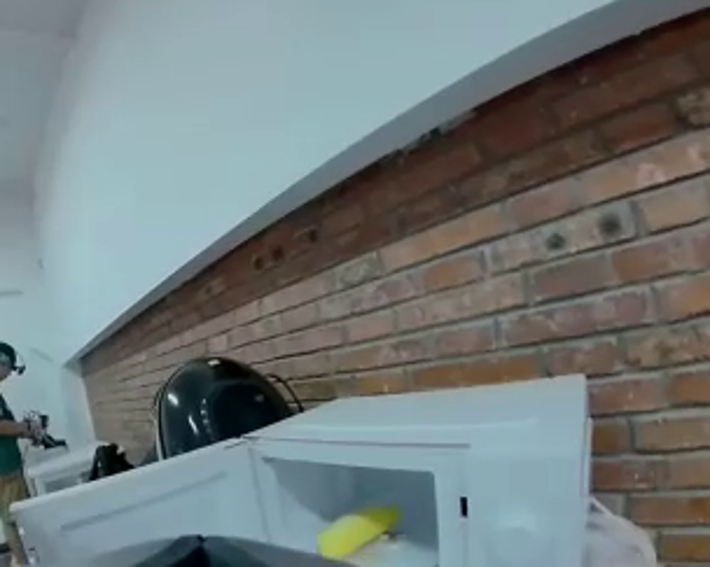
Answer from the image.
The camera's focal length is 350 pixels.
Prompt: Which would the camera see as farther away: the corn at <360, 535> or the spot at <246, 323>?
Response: The spot at <246, 323>

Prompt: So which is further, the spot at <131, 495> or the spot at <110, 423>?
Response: The spot at <110, 423>

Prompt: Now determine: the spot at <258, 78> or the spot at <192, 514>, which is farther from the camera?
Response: The spot at <258, 78>

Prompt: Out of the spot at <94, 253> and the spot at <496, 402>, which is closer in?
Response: The spot at <496, 402>

